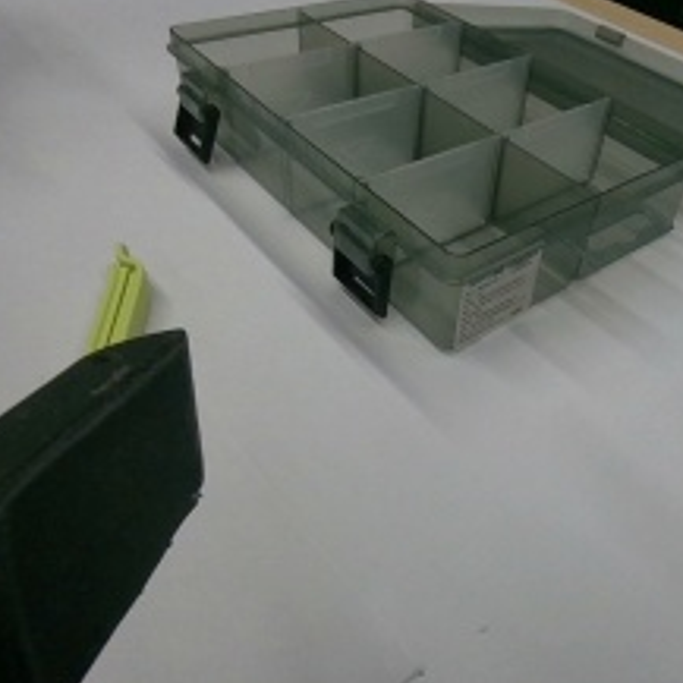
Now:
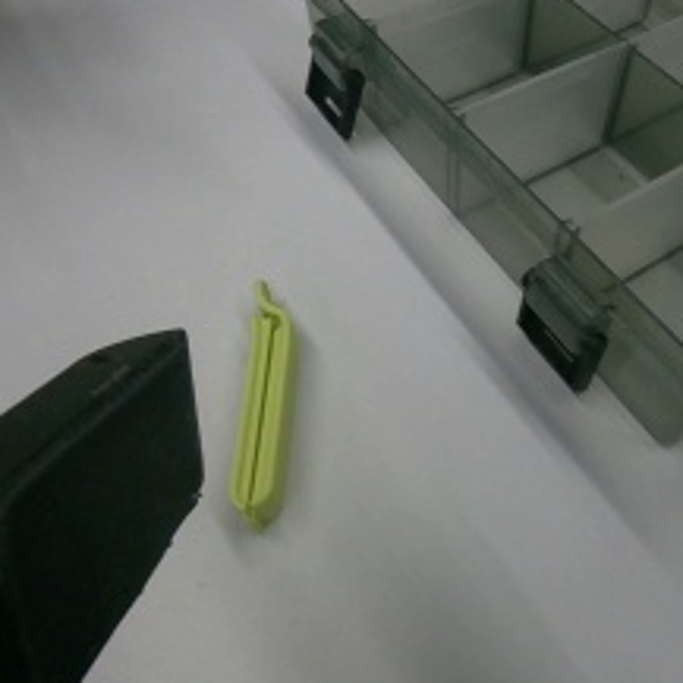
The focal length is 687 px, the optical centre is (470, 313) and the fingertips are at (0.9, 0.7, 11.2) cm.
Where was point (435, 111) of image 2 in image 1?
[270, 122]
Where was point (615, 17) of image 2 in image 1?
[420, 76]
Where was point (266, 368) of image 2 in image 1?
[119, 301]
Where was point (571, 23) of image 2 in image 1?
[384, 79]
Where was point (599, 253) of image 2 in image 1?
[384, 196]
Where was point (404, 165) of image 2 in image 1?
[255, 184]
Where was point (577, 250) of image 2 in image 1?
[370, 199]
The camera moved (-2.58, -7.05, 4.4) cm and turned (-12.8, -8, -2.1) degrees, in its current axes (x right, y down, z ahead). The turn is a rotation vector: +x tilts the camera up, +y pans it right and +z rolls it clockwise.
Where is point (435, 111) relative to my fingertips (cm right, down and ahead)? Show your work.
In image 1: (270, 122)
Lens distortion: small
With the camera's turn undone = (270, 122) rotated by (12.8, 8, 2.1) degrees = (368, -55)
Disparity in y = -55 - 111 = -166 px
Pixels from centre = -55 - 313 = -368 px
Depth = (focal length * move down - pixels from centre * move ahead) / disparity = (687 * (-7.05) - (-368) * 4.4) / (-166) = (-4843.35 - (-1619.2)) / (-166) = -3224.15 / (-166) = 19.4 cm
Right of the camera = (x - centre x) * depth / focal length = (435 - 470) * 19.4 / 687 = -1.0 cm
Down from the camera = (y - centre y) * depth / focal length = (111 - 313) * 19.4 / 687 = -5.7 cm
Offset = (right, down, depth) - fingertips = (-1.0, -5.7, 19.4) - (0.9, 0.7, 11.2) = (-1.9, -6.4, 8.2) cm
If I closed now, would that point be between the fingertips? no
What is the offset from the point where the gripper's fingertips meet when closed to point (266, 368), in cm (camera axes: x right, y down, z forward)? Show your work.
In image 1: (119, 301)
Lens distortion: small
With the camera's turn undone = (119, 301) rotated by (12.8, 8, 2.1) degrees = (228, 138)
Disparity in y = 138 - 368 = -230 px
Pixels from centre = 138 - 313 = -175 px
Depth = (focal length * move down - pixels from centre * move ahead) / disparity = (687 * (-7.05) - (-175) * 4.4) / (-230) = (-4843.35 - (-770)) / (-230) = -4073.35 / (-230) = 17.7 cm
Right of the camera = (x - centre x) * depth / focal length = (266 - 470) * 17.7 / 687 = -5.3 cm
Down from the camera = (y - centre y) * depth / focal length = (368 - 313) * 17.7 / 687 = 1.4 cm
Offset = (right, down, depth) - fingertips = (-5.3, 1.4, 17.7) - (0.9, 0.7, 11.2) = (-6.2, 0.7, 6.5) cm
If I closed now, would that point be between the fingertips? no
